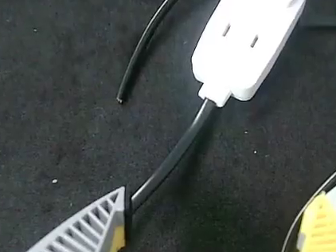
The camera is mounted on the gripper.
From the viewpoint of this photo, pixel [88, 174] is 16 cm away.
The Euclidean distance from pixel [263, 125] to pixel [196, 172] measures 3 cm.
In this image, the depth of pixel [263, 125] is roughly 16 cm.
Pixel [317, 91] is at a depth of 16 cm.
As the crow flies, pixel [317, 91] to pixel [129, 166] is 9 cm.
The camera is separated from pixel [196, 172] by 16 cm.
